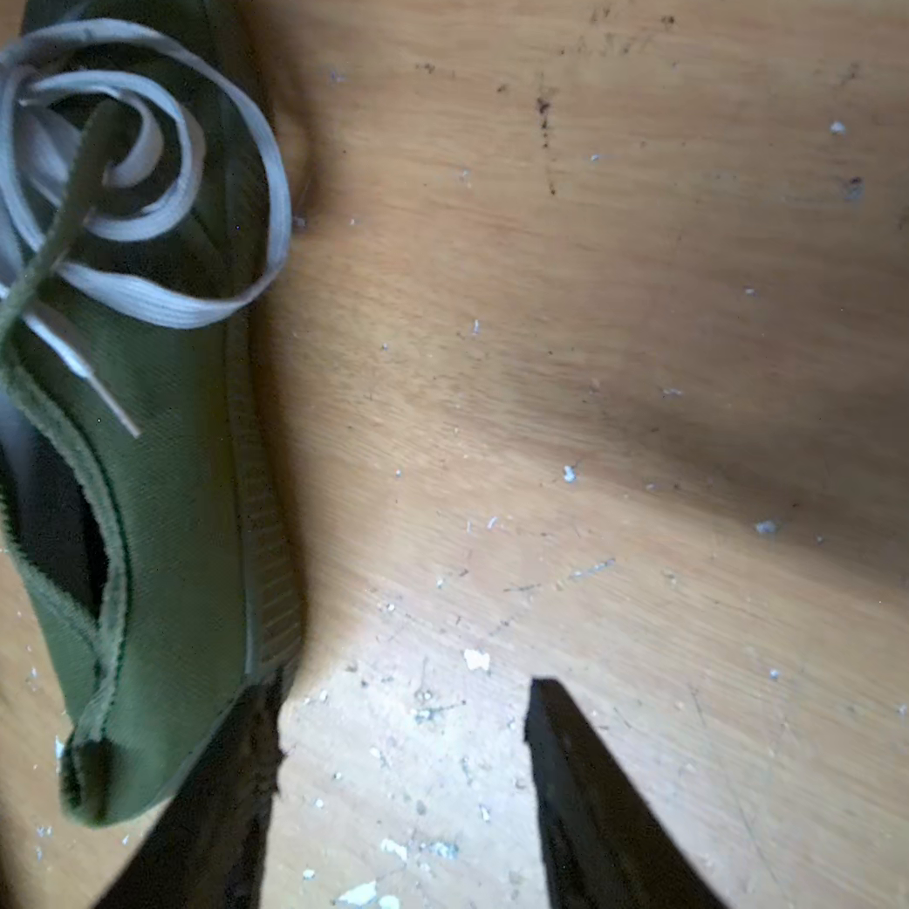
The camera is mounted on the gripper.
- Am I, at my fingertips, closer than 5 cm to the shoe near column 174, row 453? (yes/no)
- No
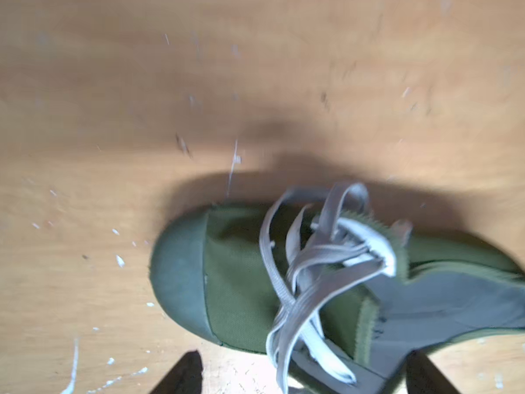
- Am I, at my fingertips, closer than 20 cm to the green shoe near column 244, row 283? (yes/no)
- Yes
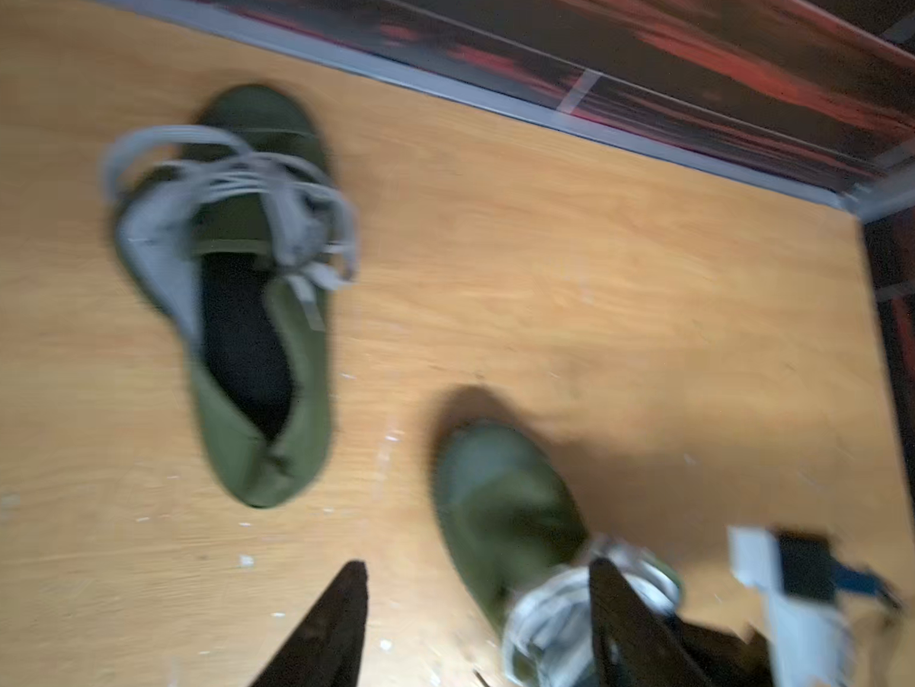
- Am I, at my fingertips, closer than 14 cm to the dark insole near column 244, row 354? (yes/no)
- No
